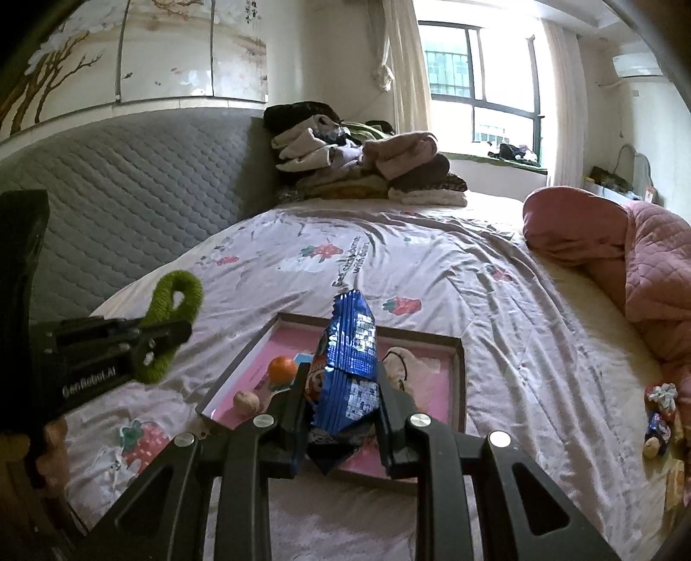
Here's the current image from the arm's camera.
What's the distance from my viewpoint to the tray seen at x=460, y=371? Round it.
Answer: roughly 32 centimeters
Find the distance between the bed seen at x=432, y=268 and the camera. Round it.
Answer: roughly 59 centimeters
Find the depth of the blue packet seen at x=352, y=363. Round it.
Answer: roughly 9 centimeters
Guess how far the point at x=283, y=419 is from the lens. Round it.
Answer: roughly 8 centimeters
